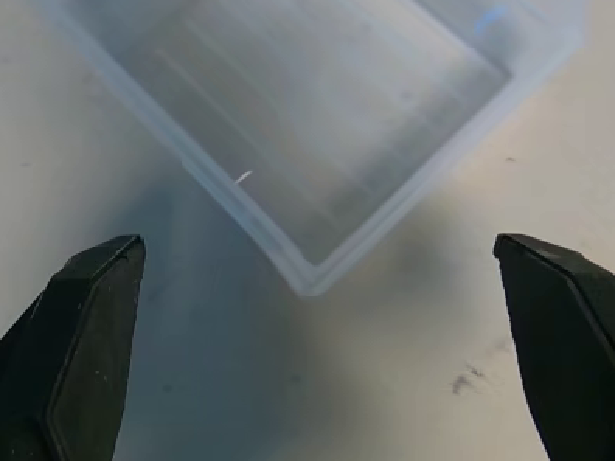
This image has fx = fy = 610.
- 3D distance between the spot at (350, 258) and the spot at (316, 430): 4.9 cm.
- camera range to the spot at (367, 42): 20.2 cm.
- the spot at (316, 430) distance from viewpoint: 16.7 cm.
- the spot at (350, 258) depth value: 18.1 cm.
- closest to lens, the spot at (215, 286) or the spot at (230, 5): The spot at (215, 286).
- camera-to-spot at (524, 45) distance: 19.9 cm.
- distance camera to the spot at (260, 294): 17.8 cm.
